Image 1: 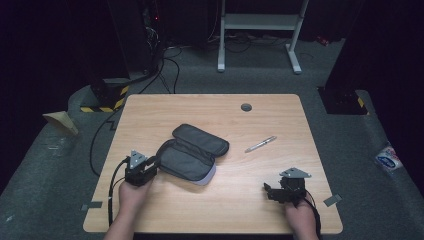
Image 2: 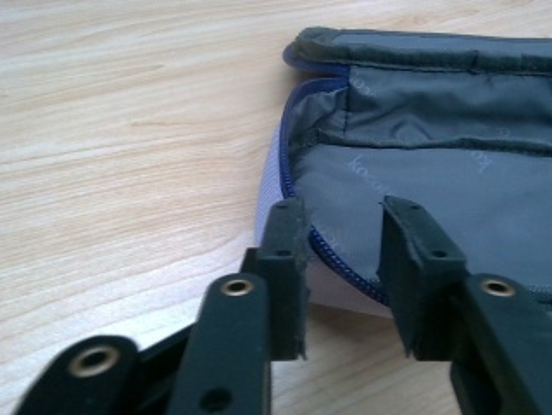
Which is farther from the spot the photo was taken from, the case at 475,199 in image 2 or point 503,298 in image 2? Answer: That would be the case at 475,199 in image 2.
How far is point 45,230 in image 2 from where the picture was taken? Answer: Close to 17.3 centimetres.
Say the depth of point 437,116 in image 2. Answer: It's 20.7 centimetres away.
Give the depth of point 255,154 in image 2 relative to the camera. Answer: It's 19.9 centimetres away.
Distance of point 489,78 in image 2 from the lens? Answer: Point 489,78 in image 2 sits about 19.9 centimetres away.
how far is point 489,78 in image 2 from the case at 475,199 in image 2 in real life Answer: My estimate is 7.4 centimetres.
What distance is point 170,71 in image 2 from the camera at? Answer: I'd say 25.2 centimetres.
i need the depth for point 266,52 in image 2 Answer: Roughly 26.4 centimetres.
